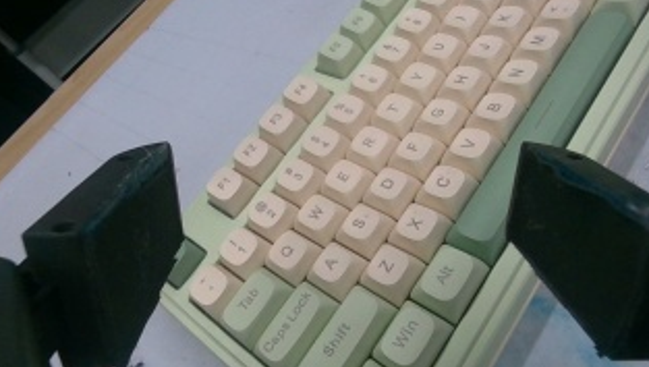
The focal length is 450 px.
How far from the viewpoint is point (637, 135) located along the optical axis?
0.178 meters

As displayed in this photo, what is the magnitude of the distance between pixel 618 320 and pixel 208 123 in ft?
0.848

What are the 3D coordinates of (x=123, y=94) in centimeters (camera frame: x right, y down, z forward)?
(-16.0, -7.1, 35.7)

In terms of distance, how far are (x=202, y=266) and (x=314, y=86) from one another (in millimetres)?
96

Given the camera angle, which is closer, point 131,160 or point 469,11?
point 131,160

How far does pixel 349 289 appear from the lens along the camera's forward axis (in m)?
0.161

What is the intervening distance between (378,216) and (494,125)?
0.186 ft

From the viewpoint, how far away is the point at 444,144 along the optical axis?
0.180 meters

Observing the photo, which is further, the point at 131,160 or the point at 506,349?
the point at 506,349

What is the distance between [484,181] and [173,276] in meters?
0.131

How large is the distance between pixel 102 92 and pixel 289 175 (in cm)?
25.8

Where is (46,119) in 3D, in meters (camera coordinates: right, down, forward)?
(-0.258, -0.060, 0.414)

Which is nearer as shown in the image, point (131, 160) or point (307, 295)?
point (131, 160)

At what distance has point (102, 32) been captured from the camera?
5.011ft

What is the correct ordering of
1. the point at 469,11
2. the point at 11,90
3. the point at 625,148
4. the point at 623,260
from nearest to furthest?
1. the point at 623,260
2. the point at 625,148
3. the point at 469,11
4. the point at 11,90

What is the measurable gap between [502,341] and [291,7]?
0.887 feet

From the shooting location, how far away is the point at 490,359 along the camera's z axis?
0.148 metres

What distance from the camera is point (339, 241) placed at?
0.569 feet

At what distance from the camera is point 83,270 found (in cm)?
6.9

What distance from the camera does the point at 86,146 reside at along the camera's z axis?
0.336 metres

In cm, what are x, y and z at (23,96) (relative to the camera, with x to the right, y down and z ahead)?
(-97.7, -28.2, 144.7)

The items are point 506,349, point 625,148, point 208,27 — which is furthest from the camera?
point 208,27

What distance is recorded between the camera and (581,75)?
17.0 centimetres
